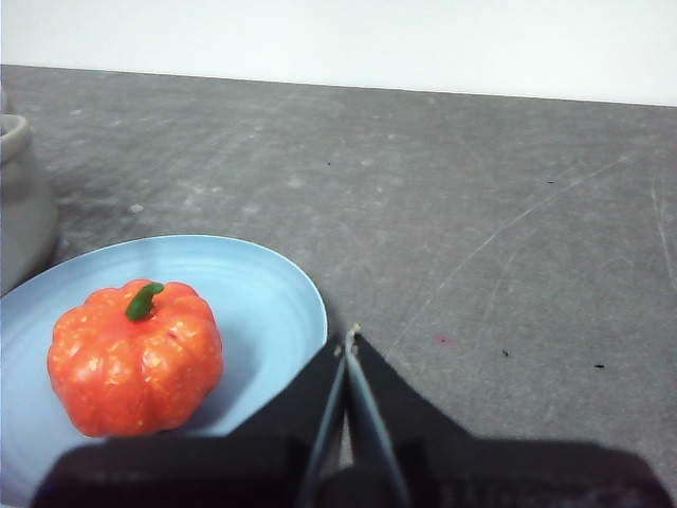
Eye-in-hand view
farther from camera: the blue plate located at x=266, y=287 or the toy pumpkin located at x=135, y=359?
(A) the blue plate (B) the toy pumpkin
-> (A)
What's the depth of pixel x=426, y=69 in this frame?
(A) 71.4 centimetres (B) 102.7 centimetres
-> (A)
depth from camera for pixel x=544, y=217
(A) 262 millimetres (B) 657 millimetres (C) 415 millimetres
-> (C)
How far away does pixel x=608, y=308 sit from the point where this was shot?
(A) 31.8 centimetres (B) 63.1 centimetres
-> (A)
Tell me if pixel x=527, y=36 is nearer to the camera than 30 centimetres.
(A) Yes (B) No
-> (B)
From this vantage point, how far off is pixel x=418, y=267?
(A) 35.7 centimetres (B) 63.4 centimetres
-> (A)
